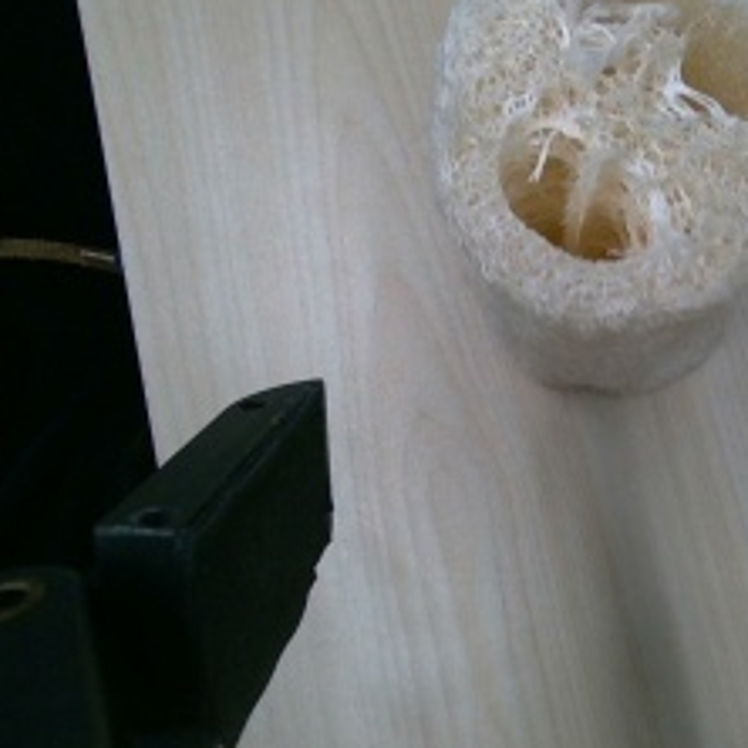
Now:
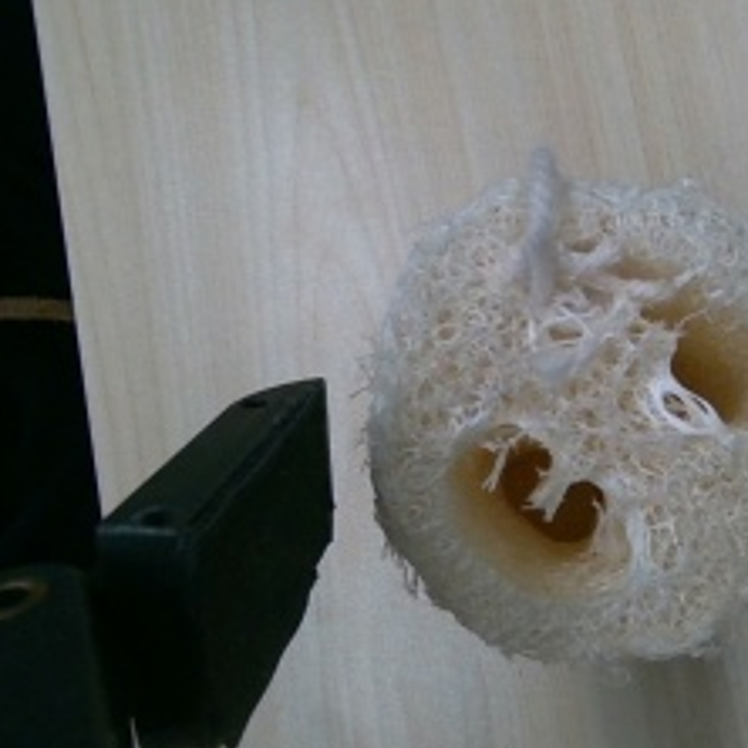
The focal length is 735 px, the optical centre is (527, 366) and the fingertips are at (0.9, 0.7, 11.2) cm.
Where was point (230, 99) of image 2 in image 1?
out of view
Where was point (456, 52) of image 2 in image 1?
out of view
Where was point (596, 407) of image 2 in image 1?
[621, 100]
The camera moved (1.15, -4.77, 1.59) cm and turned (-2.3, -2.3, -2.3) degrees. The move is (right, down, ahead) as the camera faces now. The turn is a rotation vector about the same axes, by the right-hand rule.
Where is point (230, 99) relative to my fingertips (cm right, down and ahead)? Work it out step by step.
Match in image 1: out of view, so can't triangulate
Depth by eye ~ 18.5 cm
Right of the camera = (x - centre x) * depth / focal length = (230 - 527) * 18.5 / 735 = -7.5 cm
Down from the camera = (y - centre y) * depth / focal length = (99 - 366) * 18.5 / 735 = -6.7 cm
Offset = (right, down, depth) - fingertips = (-7.5, -6.7, 18.5) - (0.9, 0.7, 11.2) = (-8.4, -7.4, 7.3) cm
Is that point where the fingertips would close? no
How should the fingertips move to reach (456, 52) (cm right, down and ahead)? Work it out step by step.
Match in image 1: out of view, so can't triangulate
Depth by eye ~ 18.0 cm
Right of the camera = (x - centre x) * depth / focal length = (456 - 527) * 18.0 / 735 = -1.7 cm
Down from the camera = (y - centre y) * depth / focal length = (52 - 366) * 18.0 / 735 = -7.7 cm
Offset = (right, down, depth) - fingertips = (-1.7, -7.7, 18.0) - (0.9, 0.7, 11.2) = (-2.6, -8.4, 6.8) cm
Is that point where the fingertips would close? no
